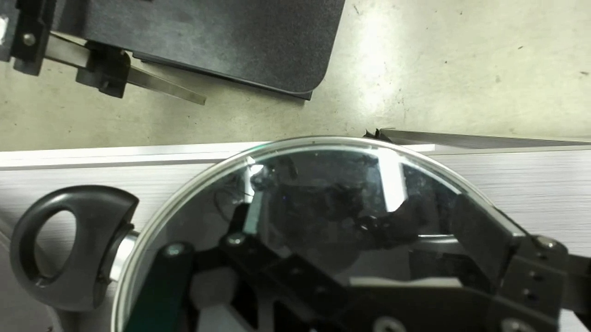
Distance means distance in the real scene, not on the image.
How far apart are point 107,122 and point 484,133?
1504mm

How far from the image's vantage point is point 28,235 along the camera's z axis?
201 millimetres

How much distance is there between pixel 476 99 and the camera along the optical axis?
52.82 inches

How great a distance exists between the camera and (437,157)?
30.4cm

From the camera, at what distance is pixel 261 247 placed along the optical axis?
0.111 metres

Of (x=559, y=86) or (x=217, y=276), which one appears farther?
(x=559, y=86)

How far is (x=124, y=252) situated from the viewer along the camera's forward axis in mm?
214

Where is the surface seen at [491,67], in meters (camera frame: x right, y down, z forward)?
(0.768, -0.387, 1.327)

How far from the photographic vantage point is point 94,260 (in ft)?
0.678

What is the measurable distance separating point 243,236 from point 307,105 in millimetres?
1260

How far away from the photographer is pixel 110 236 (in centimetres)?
20.7

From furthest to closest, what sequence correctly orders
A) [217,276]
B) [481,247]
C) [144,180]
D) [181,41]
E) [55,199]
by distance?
[144,180]
[181,41]
[55,199]
[481,247]
[217,276]

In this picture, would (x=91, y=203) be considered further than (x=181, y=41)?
No

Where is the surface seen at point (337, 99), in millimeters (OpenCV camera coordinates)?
(166, -265, 1343)

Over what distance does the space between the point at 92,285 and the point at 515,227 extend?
0.230 meters

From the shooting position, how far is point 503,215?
13.5 centimetres

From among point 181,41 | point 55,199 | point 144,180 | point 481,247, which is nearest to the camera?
point 481,247

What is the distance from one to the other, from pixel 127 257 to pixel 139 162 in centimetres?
13.4

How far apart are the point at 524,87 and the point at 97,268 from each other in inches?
61.64

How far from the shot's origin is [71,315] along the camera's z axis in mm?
310

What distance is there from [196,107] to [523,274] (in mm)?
1355

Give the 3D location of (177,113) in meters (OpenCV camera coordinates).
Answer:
(-0.470, -0.208, 1.344)

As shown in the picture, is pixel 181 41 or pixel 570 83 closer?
pixel 181 41
